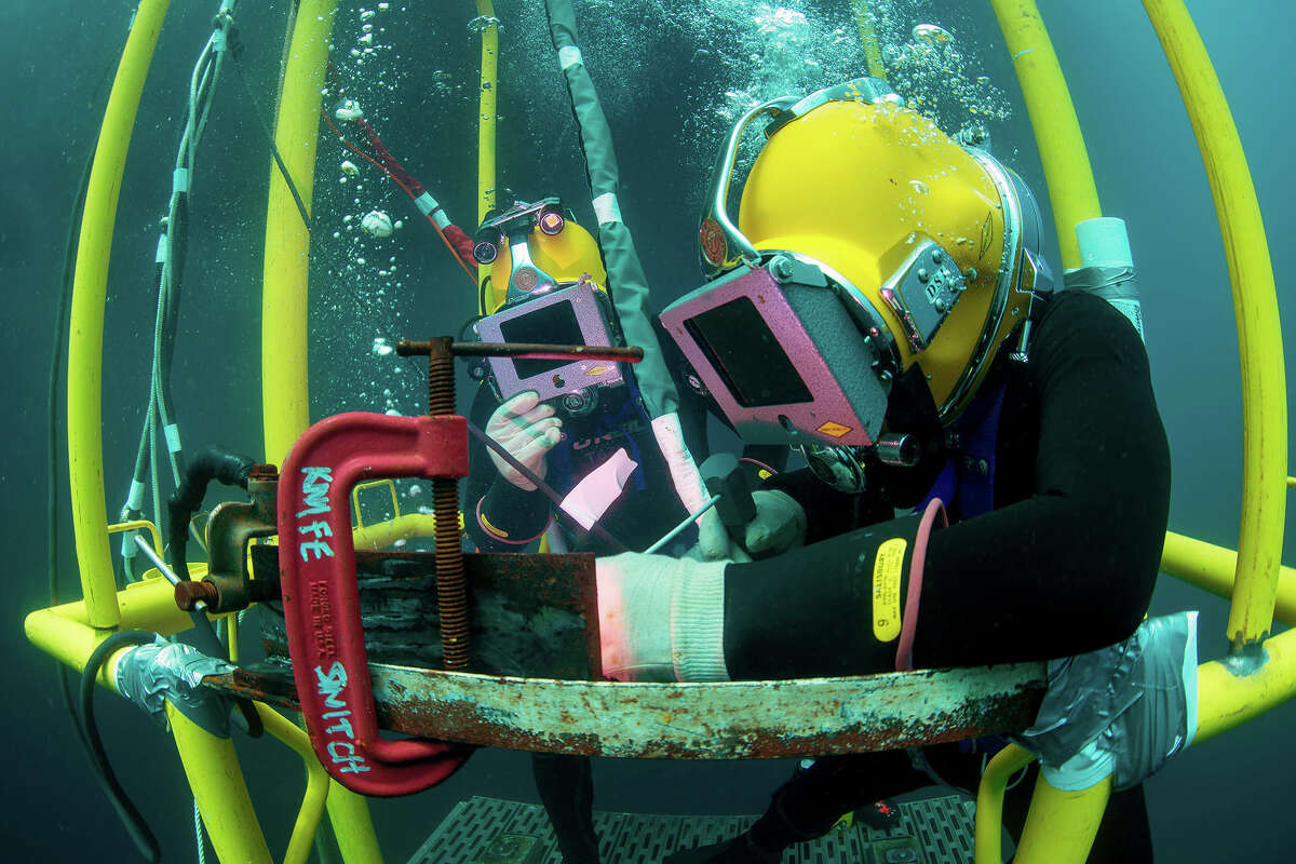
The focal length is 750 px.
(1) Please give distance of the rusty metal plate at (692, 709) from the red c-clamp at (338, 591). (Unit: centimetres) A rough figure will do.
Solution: 30 cm
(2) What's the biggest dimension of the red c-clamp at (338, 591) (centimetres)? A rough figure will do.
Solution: 30 cm
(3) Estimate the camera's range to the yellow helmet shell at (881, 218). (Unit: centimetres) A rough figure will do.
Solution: 79 cm
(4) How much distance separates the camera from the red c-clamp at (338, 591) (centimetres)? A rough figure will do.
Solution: 59 cm
